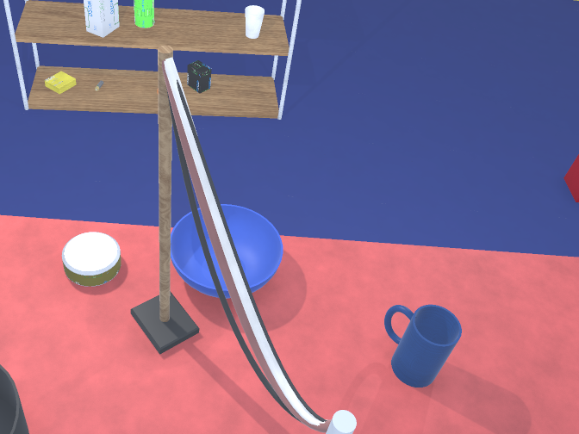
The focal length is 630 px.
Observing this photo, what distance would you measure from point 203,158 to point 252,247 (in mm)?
417

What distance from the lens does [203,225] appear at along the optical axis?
0.995m

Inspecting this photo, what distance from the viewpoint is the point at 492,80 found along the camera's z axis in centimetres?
269.1

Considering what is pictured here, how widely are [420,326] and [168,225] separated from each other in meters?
0.387

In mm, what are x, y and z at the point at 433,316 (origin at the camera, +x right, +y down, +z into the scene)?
(198, 137, 868)

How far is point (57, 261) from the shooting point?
37.12 inches

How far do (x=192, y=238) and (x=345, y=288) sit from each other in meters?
0.253

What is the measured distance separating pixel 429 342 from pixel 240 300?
0.286m

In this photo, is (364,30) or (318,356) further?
(364,30)

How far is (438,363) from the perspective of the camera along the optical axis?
844 millimetres

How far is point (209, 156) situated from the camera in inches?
82.73

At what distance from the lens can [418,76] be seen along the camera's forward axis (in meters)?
2.634

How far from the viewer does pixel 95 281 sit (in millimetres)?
909

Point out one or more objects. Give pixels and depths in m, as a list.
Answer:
- mug (419, 352): 0.833 m
- can (91, 258): 0.913 m
- bowl (248, 242): 1.005 m

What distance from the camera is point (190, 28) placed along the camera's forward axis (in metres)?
2.125

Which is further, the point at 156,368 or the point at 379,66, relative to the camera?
the point at 379,66

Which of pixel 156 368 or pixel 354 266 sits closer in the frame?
pixel 156 368

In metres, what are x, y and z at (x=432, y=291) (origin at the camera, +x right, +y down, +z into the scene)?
(0.229, 0.119, 1.012)
